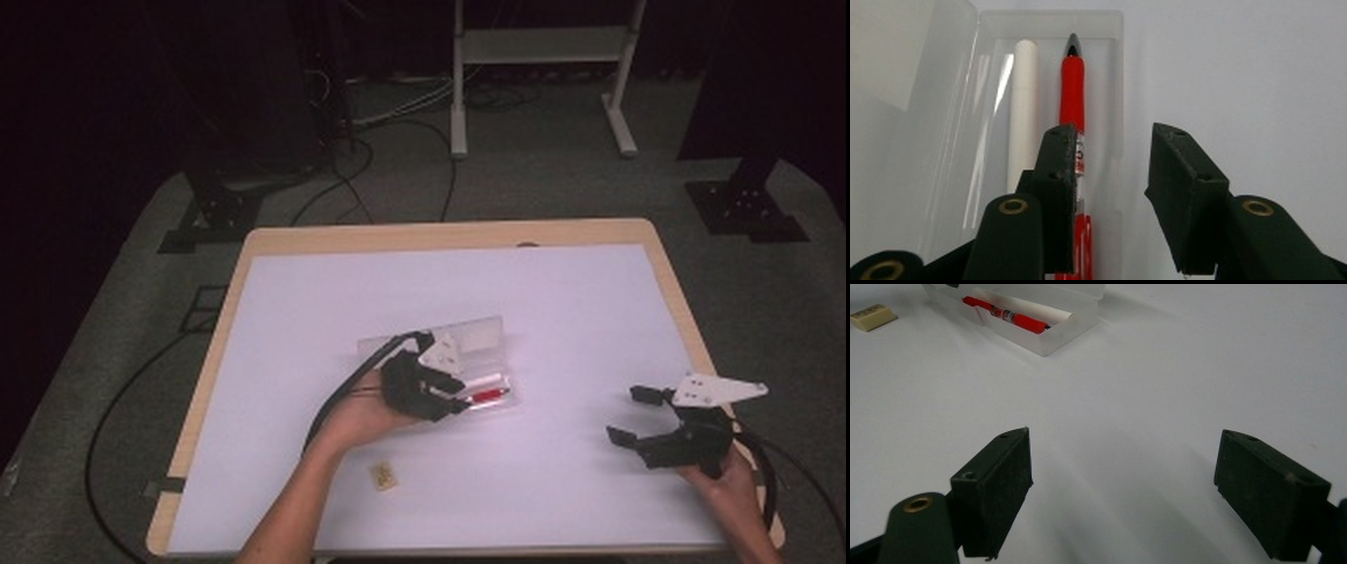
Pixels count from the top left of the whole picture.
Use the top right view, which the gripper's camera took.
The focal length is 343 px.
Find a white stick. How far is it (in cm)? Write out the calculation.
Pixel: (1023, 109)
Edges: (1011, 115), (1036, 116)
Apparent size = sqrt((1036 - 1011)^2 + (116 - 115)^2) = 25 px
Actual size ≈ 1.2 cm
Depth = focal length * actual size / apparent size = 343 * 1.2 / 25 = 16.5 cm
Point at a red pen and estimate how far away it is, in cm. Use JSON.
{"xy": [1070, 98], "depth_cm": 16.0}
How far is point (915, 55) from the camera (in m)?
0.14
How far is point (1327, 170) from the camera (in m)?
0.15
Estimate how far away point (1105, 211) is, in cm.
15.1
